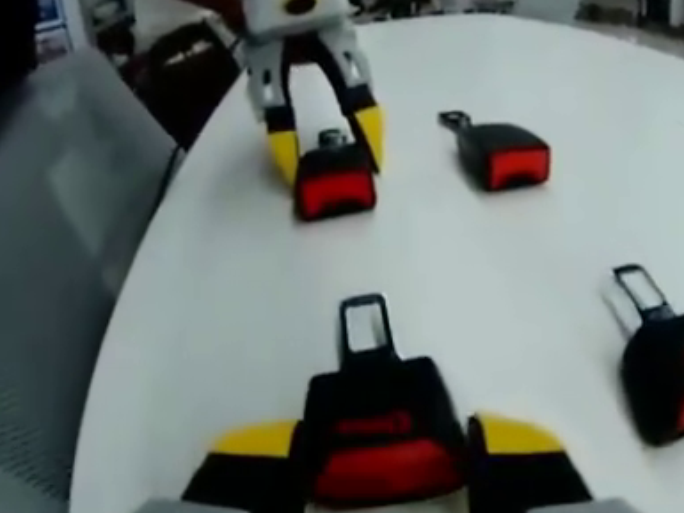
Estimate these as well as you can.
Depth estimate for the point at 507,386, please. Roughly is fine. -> 13 cm
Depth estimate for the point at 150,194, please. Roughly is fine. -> 34 cm
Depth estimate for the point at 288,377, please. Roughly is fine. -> 15 cm
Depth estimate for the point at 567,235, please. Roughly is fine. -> 18 cm
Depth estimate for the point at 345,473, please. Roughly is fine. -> 10 cm
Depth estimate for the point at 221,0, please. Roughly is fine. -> 28 cm
